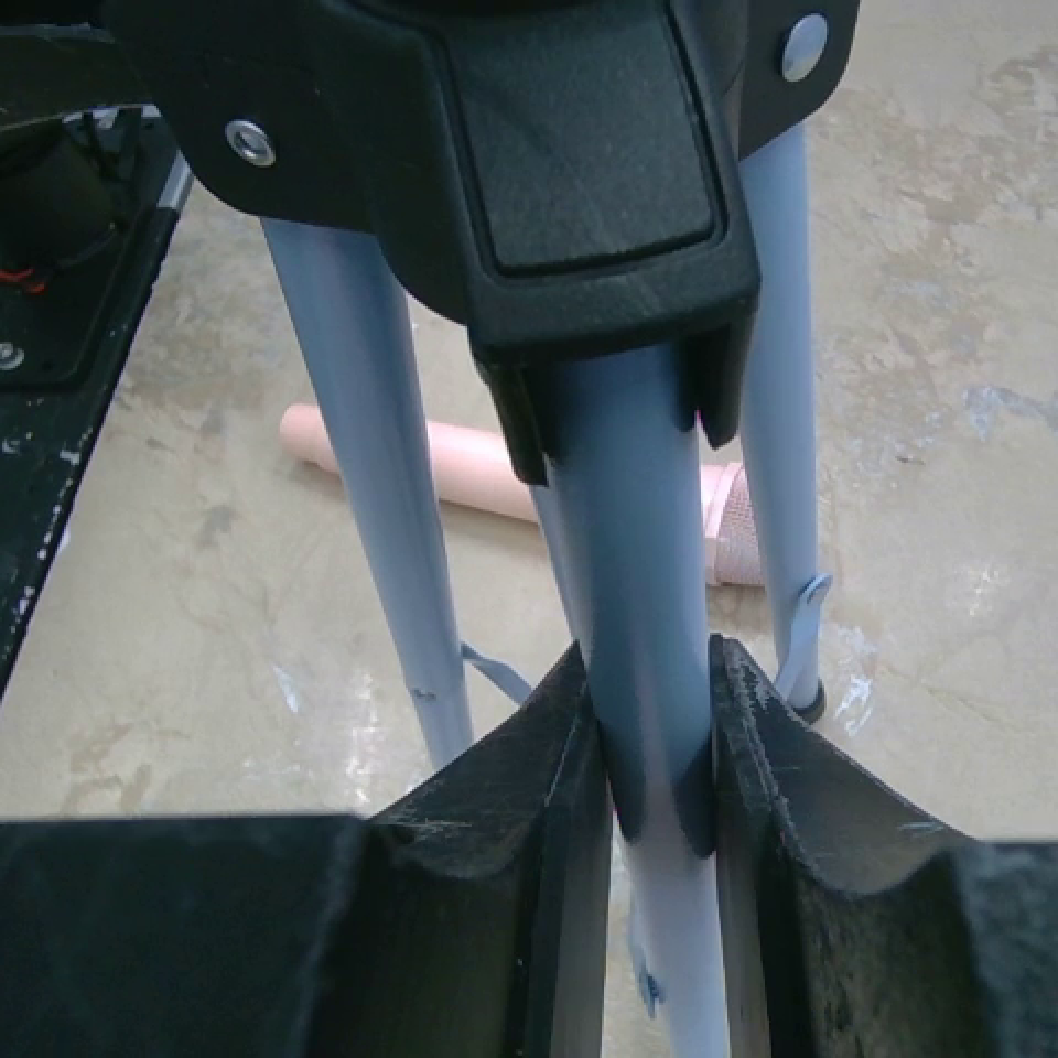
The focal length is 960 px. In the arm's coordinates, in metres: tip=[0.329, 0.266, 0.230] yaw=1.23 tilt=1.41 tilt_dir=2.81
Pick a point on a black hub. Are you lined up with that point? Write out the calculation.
Black hub: pixel (600, 177)
Spot straight below the gripper: (658, 711)
Gap right in the picture ≈ -0.002 m
Gap up in the picture ≈ 0.005 m
Picture right, in the arm's axes = (cos(yaw), sin(yaw)) = (cos(1.23), sin(1.23)) = (0.334, 0.942)
Picture up, in the arm's axes = (-sin(yaw), cos(yaw)) = (-0.942, 0.334)
Move = gap right × picture right + gap up × picture up = -0.002 × (0.334, 0.942) + 0.005 × (-0.942, 0.334) = (-0.005, 0.000) m
Target = tip + move = (0.329, 0.266) + (-0.005, 0.000) = (0.324, 0.266) m
Distance to move = √((-0.005)² + 0.000²) = 0.005 m
Lined up (within 0.02 m)? 0.005 < 0.02, so yes
